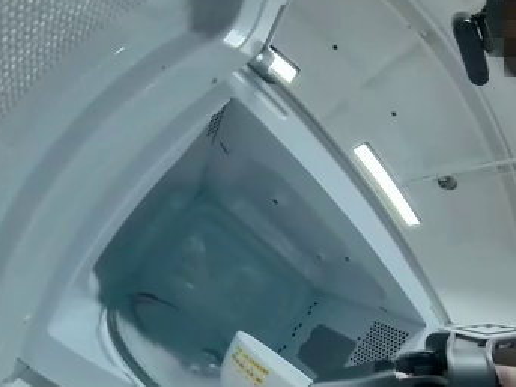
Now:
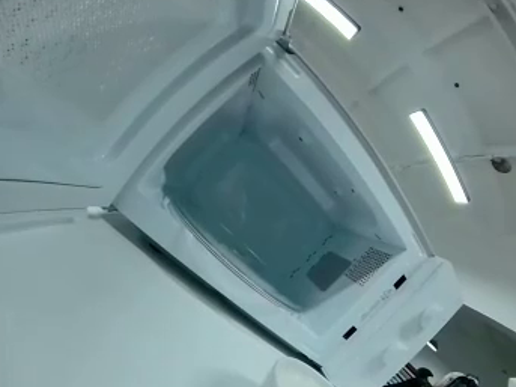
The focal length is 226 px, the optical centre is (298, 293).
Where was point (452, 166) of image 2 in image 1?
[399, 192]
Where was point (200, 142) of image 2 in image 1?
[145, 215]
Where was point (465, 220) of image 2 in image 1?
[421, 240]
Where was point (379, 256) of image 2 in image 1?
[392, 335]
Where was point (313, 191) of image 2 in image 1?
[291, 256]
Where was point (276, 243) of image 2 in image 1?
[254, 321]
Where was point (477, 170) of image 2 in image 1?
[424, 192]
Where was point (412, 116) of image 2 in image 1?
[357, 150]
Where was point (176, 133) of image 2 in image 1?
[94, 230]
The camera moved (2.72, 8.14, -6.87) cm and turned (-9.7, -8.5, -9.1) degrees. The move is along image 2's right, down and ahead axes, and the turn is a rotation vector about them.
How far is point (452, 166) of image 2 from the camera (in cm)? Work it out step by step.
Same point in image 1: (399, 192)
Lens distortion: too large to triangulate
Estimated depth ≈ 196.2 cm
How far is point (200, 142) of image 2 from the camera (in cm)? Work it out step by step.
Same point in image 1: (145, 215)
Lens distortion: too large to triangulate
Estimated depth ≈ 30.0 cm
